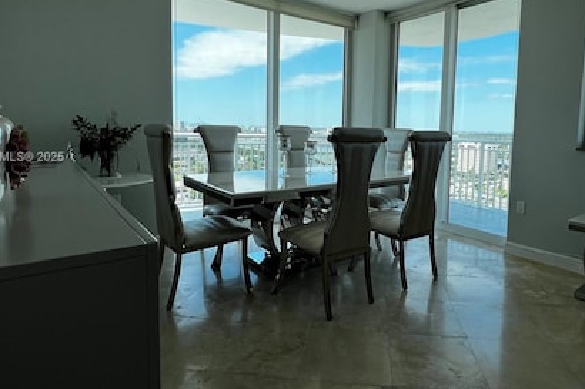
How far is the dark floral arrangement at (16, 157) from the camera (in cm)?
122.9
